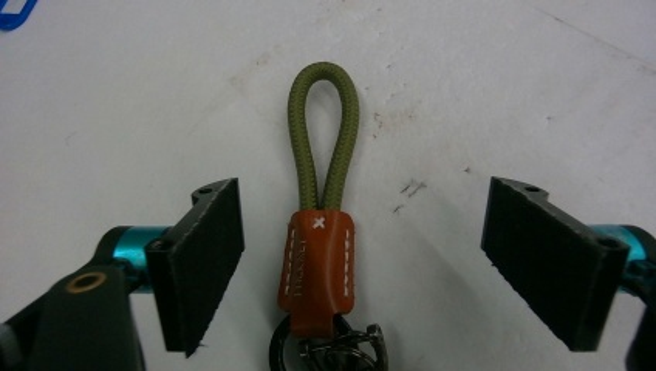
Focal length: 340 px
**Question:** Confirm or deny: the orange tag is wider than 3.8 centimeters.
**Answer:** no

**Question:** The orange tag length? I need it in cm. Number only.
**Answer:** 3.9

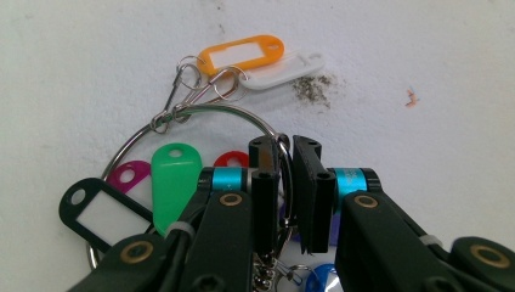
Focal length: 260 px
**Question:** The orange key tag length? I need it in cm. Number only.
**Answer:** 4.7

